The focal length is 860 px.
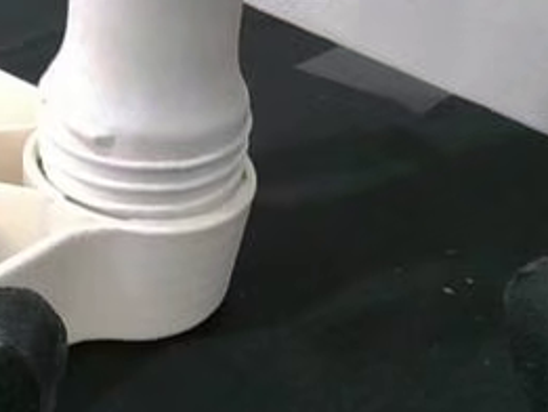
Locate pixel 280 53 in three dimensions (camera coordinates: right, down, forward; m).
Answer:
(0.003, -0.067, 0.379)

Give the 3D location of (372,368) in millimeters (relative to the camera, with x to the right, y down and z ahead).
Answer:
(26, 44, 232)

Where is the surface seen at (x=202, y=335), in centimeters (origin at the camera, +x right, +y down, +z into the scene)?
(-1.9, 3.5, 23.0)

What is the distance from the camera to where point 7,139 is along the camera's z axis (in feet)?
0.689

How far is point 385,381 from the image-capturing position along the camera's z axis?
0.228 m

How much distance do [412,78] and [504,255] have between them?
0.382 feet

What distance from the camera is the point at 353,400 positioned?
0.222 m

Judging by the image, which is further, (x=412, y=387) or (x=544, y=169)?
(x=544, y=169)

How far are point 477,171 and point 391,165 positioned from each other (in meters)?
0.033

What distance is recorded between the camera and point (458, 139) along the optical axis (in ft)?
1.124

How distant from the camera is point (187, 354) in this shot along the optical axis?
0.225 metres

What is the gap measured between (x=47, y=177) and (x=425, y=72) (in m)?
0.230

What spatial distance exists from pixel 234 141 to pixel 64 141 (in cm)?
3.9

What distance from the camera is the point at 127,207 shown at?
193mm

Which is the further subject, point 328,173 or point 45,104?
point 328,173

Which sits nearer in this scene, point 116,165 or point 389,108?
point 116,165

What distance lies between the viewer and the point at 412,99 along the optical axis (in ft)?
1.189

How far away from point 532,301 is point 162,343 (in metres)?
0.144

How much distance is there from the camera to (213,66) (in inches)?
7.34

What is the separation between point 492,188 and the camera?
12.55 inches

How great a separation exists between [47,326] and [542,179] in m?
0.267
